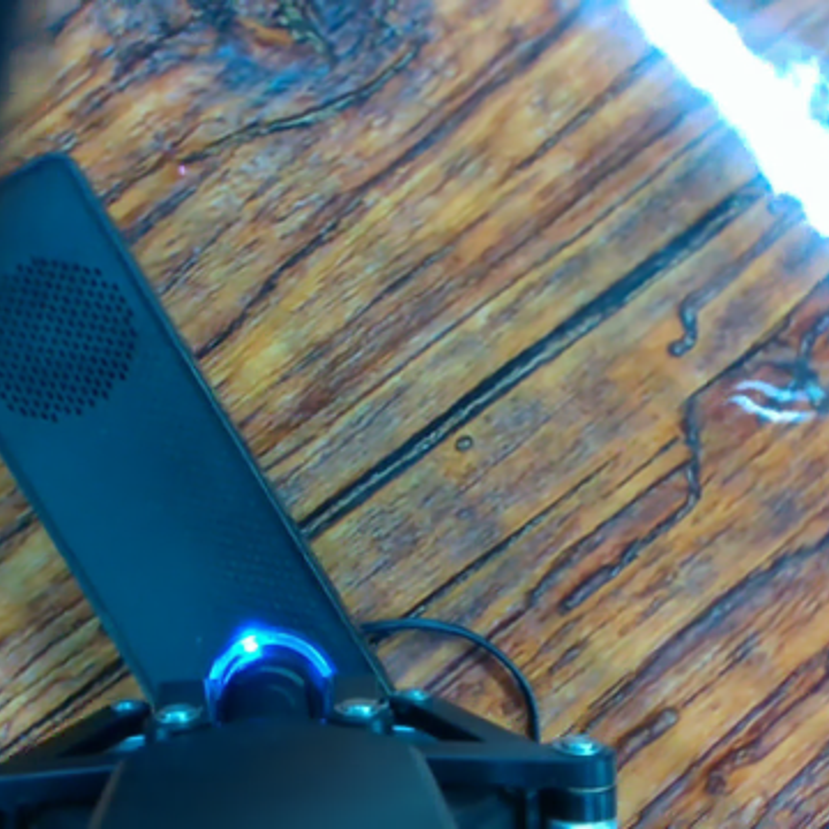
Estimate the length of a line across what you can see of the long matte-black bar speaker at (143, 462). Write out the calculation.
Actual span ≈ 5.8 cm
Opposite edges: (44, 522), (223, 414)
Apparent span = √((223 − 44)² + (522 − 414)²) = 209 px
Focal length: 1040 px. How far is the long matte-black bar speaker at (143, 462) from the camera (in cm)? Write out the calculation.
Depth = focal length × actual span ÷ apparent span = 1040 × 5.8 ÷ 209 = 28.9 cm
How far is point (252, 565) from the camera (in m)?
0.286
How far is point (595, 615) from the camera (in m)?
0.349
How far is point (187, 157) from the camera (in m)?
0.345
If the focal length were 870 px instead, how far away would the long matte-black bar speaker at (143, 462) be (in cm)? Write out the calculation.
Depth = focal length × actual span ÷ apparent span = 870 × 5.8 ÷ 209 = 24.1 cm
